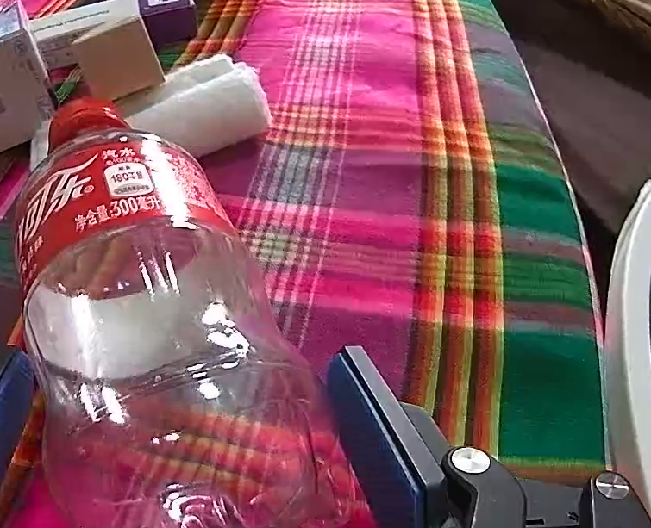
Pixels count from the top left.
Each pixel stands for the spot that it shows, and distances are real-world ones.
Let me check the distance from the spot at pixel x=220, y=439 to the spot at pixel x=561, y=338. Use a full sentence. The spot at pixel x=220, y=439 and the spot at pixel x=561, y=338 sit about 120 mm from each other.
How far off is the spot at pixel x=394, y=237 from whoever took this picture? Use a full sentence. From the lens, the spot at pixel x=394, y=237 is about 185 mm away.
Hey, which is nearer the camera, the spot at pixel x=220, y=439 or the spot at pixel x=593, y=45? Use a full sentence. Between the spot at pixel x=220, y=439 and the spot at pixel x=593, y=45, the lens is nearest to the spot at pixel x=220, y=439.
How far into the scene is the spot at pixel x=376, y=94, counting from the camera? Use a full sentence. The spot at pixel x=376, y=94 has a depth from the camera of 236 mm.
